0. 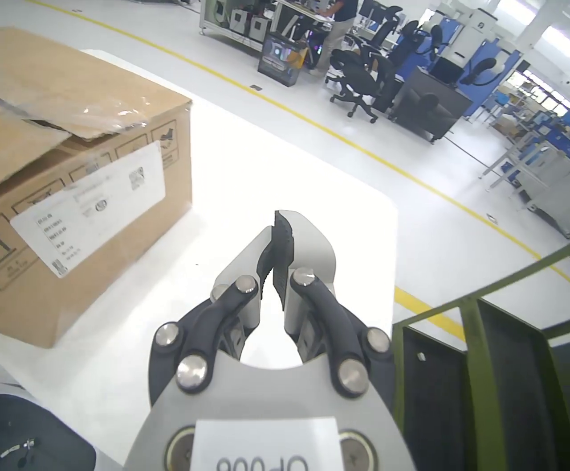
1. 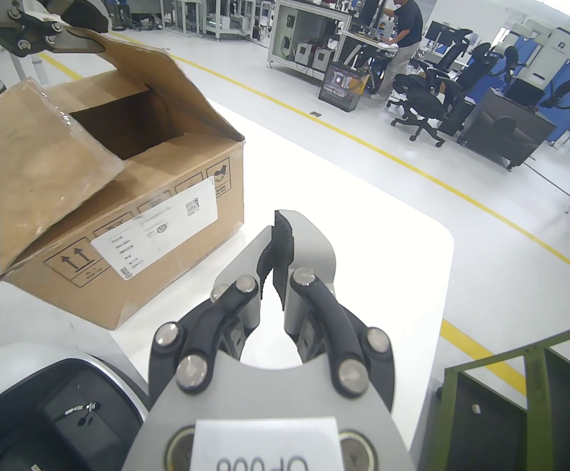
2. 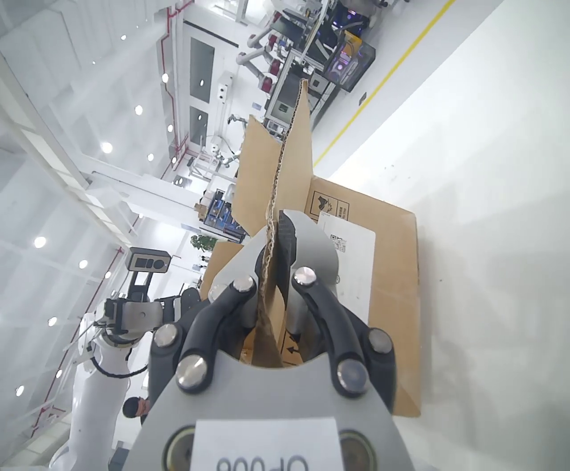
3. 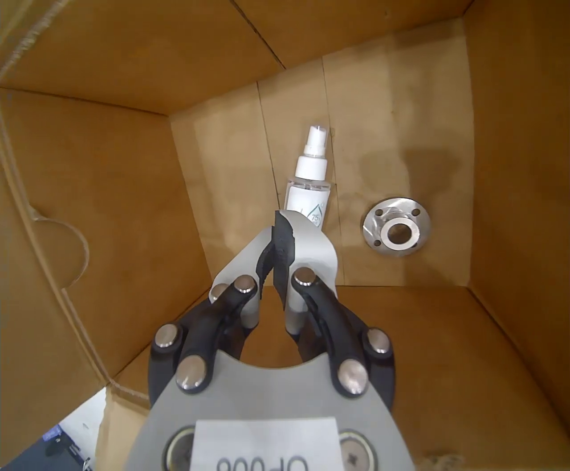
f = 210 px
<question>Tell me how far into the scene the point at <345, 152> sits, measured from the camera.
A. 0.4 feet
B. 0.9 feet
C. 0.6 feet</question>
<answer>C</answer>
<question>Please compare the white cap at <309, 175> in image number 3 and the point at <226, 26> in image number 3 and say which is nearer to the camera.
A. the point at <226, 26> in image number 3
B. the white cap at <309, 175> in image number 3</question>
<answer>A</answer>
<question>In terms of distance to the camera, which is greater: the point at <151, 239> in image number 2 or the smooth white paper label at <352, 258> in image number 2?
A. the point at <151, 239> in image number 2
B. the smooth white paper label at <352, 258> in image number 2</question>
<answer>A</answer>
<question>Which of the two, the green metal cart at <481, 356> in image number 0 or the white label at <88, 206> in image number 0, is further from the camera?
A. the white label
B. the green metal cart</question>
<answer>B</answer>
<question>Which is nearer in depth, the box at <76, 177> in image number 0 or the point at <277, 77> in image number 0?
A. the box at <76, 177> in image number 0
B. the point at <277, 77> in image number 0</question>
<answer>A</answer>
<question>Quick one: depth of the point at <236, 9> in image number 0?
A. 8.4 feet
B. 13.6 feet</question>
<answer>A</answer>
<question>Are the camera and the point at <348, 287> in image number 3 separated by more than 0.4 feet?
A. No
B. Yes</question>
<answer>B</answer>
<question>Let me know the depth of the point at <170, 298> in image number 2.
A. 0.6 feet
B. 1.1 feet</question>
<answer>B</answer>
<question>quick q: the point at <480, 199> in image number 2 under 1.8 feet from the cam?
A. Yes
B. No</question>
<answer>A</answer>
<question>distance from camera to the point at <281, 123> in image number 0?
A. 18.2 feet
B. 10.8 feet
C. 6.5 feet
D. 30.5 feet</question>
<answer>C</answer>
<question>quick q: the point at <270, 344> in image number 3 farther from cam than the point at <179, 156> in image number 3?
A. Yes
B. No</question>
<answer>B</answer>
